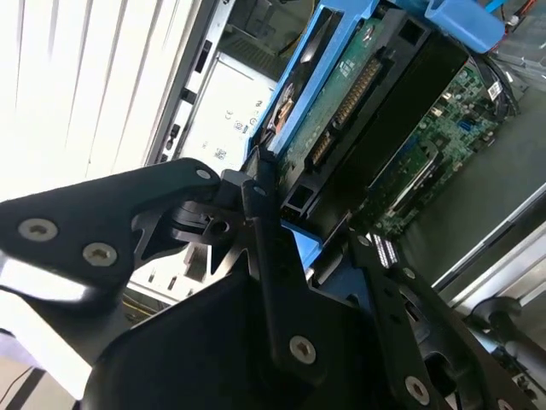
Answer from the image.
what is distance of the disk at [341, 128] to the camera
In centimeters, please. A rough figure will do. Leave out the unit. 11
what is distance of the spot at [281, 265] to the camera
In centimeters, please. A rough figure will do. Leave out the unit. 8
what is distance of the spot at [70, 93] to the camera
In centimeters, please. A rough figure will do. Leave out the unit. 48
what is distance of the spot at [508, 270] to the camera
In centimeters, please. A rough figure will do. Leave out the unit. 57
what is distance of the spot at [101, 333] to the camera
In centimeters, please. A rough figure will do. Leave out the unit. 6
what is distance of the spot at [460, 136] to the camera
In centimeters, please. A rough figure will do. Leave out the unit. 44
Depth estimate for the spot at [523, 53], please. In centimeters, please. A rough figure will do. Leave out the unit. 31
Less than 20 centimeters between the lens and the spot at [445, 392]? yes
